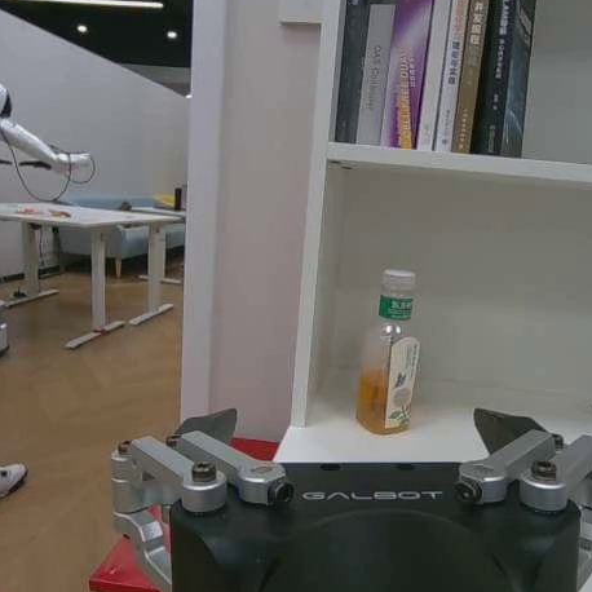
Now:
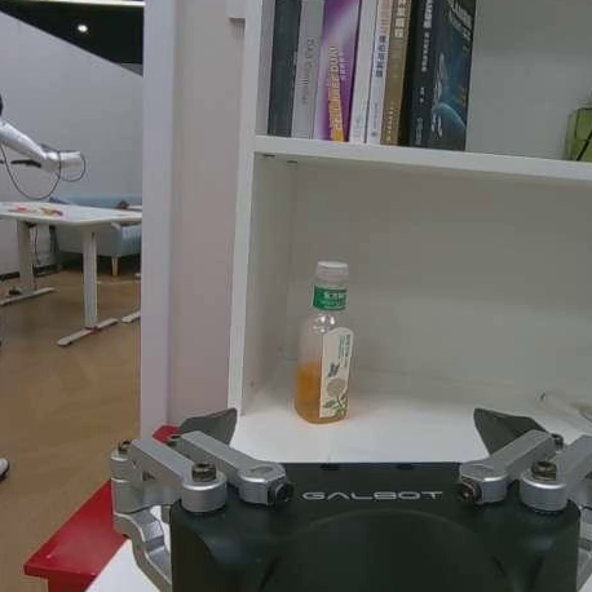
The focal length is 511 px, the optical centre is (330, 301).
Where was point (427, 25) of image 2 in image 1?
[502, 31]
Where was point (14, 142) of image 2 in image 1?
[25, 144]
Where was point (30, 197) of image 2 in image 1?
[39, 199]
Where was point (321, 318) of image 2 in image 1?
[387, 328]
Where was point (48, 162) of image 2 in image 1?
[58, 163]
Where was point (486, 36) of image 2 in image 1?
[544, 42]
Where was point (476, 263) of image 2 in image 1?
[528, 270]
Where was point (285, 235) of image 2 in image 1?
[337, 242]
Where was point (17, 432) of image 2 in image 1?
[31, 436]
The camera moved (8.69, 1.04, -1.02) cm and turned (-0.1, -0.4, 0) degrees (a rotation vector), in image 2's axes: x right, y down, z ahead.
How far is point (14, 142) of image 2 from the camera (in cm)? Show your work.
Same point in image 1: (25, 144)
Lens distortion: small
With the camera's turn undone = (25, 144) rotated by (0.1, 0.4, 0) degrees = (30, 144)
Disparity in x = 30 - 14 = 16 px
Pixels from centre = 30 - 330 = -300 px
Depth = (focal length × move right - pixels from centre × move ahead) / disparity = (511 × 8.69 - (-300) × (-1.02)) / 16 = (4440.59 - 306) / 16 = 4134.59 / 16 = 258.4 cm
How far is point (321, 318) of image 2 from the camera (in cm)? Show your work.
Same point in image 1: (387, 328)
Lens distortion: small
With the camera's turn undone = (387, 328) rotated by (0.1, 0.4, 0) degrees = (391, 327)
Disparity in x = 391 - 321 = 70 px
Pixels from centre = 391 - 330 = 61 px
Depth = (focal length × move right - pixels from centre × move ahead) / disparity = (511 × 8.69 - 61 × (-1.02)) / 70 = (4440.59 - (-62.22)) / 70 = 4502.81 / 70 = 64.3 cm
